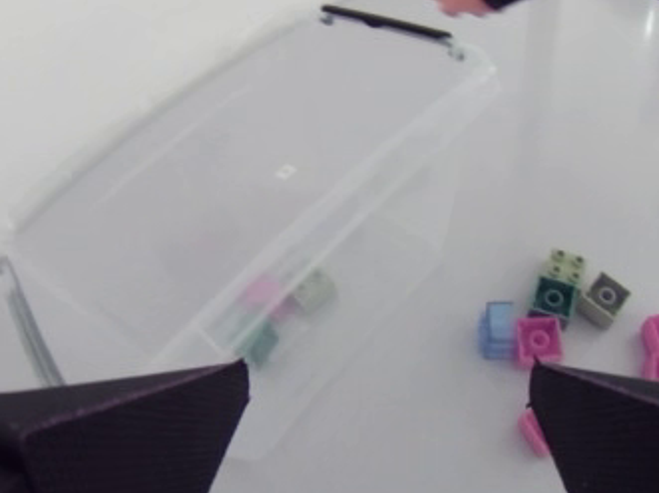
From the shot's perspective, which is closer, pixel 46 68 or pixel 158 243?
pixel 158 243

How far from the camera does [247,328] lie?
0.17 metres

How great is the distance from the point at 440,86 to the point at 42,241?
0.28m

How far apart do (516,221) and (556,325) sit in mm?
116

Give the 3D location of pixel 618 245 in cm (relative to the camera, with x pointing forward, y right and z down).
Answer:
(33.4, 24.9, -0.2)

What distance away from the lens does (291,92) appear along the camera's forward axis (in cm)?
35.2

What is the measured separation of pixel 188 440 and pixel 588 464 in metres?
0.08

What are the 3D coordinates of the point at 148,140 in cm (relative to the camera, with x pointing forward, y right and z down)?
(56.6, -24.8, -14.3)

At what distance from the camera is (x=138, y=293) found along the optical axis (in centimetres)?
32.6

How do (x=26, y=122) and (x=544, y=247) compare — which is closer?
(x=544, y=247)

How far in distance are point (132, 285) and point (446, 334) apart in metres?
0.24

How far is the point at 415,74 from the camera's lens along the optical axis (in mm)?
277

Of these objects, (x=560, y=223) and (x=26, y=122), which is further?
(x=26, y=122)

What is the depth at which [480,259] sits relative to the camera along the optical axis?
1.164ft

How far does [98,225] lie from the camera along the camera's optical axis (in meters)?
0.28

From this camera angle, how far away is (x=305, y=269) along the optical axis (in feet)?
0.58

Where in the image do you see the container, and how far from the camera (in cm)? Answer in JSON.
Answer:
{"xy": [227, 169], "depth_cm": 34.5}

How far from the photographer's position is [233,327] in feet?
0.53
